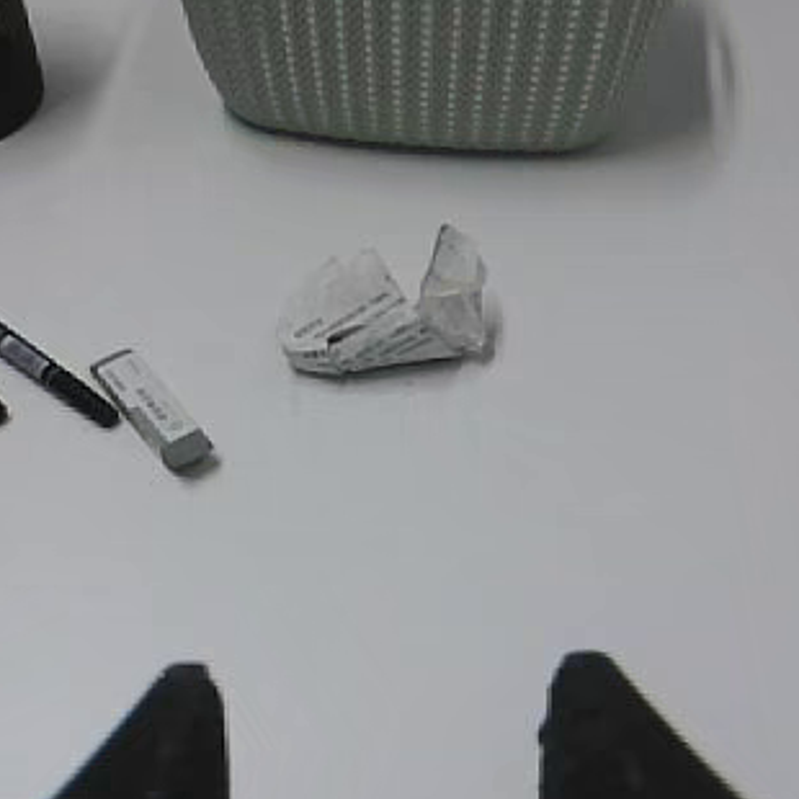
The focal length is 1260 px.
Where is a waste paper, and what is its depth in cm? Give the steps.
Position in the image: (387, 313)
Edge pixels: (281, 317), (485, 288)
Span in pixels = √((485 − 281)² + (317 − 288)²) = 206 px
True span ≈ 7.2 cm
Distance = focal length × true span ÷ span in pixels = 1260 × 7.2 ÷ 206 = 44.0 cm
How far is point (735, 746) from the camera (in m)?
0.355
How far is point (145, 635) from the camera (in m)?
0.373
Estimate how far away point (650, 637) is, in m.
0.375
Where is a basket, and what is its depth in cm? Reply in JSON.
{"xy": [426, 42], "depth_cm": 46.0}
